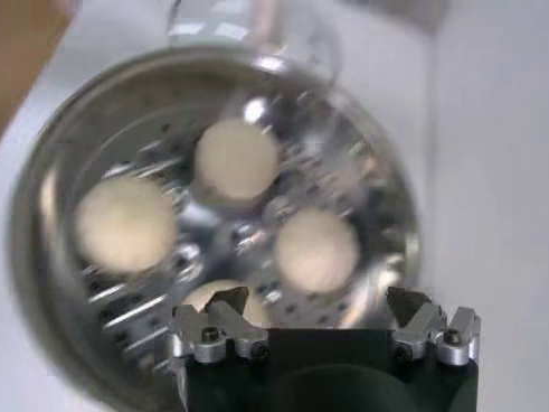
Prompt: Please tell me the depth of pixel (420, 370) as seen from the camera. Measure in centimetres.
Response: Roughly 13.9 cm

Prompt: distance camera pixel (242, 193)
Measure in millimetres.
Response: Roughly 332 mm

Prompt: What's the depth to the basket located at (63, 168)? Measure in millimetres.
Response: Roughly 295 mm

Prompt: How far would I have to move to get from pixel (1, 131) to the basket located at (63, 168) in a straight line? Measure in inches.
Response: Roughly 44.4 in

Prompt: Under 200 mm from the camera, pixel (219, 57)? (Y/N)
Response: N

